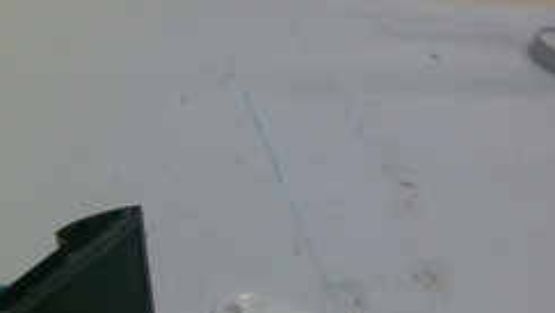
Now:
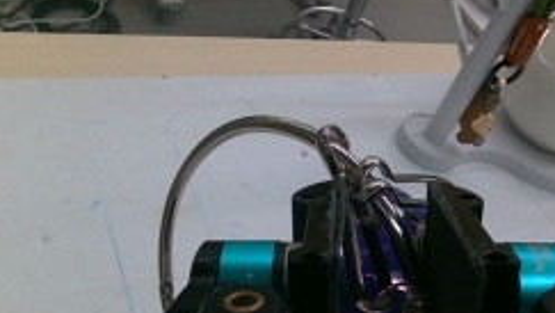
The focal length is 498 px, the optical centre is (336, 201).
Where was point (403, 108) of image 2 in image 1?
[531, 29]
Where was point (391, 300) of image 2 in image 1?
moved
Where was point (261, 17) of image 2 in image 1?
hidden
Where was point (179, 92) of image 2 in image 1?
[302, 2]
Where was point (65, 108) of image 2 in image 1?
[196, 6]
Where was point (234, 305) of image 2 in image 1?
on the gripper
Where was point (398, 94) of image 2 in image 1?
[524, 19]
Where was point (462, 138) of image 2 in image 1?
out of view
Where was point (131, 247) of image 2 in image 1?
[268, 112]
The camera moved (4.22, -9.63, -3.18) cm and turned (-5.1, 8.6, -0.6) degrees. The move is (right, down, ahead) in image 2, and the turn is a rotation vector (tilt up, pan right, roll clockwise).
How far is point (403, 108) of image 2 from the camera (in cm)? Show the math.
In image 1: (531, 29)
Lens distortion: small
With the camera's turn undone = (531, 29) rotated by (5.1, -8.6, 0.6) degrees = (456, -11)
Disparity in y = -11 − 108 = -119 px
Pixels from centre = -11 − 201 = -212 px
Depth = (focal length × move down − pixels from centre × move ahead) / disparity = (498 × (-9.63) − (-212) × (-3.18)) / (-119) = (-4795.74 − 674.16) / (-119) = -5469.9 / (-119) = 46.0 cm
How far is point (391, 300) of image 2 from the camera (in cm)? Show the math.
In image 1: it moved, so can't triangulate
Depth by eye ≈ 10.0 cm
